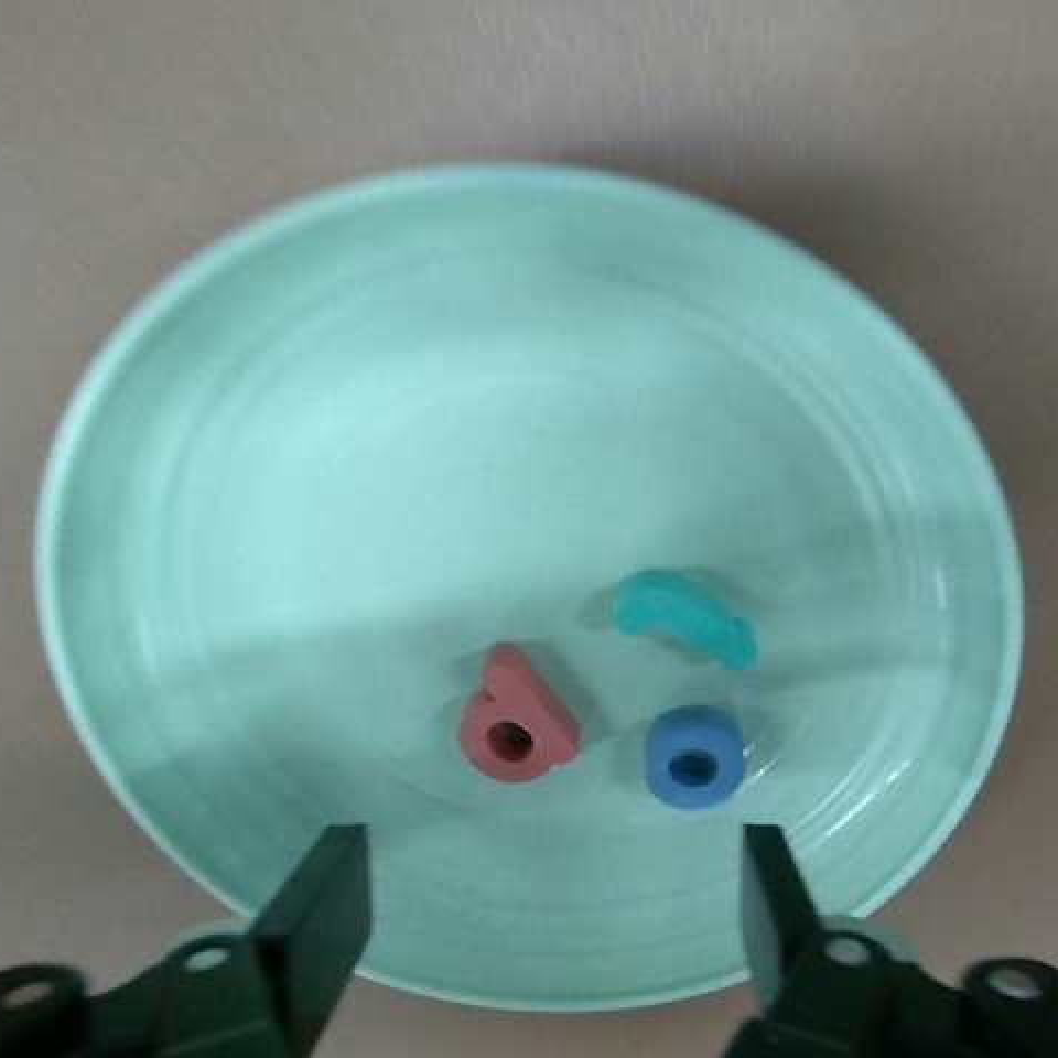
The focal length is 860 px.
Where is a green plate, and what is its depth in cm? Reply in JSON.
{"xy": [384, 441], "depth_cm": 17.6}
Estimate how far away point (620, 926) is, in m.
0.217
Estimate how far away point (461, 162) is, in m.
0.161
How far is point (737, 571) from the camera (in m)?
0.185
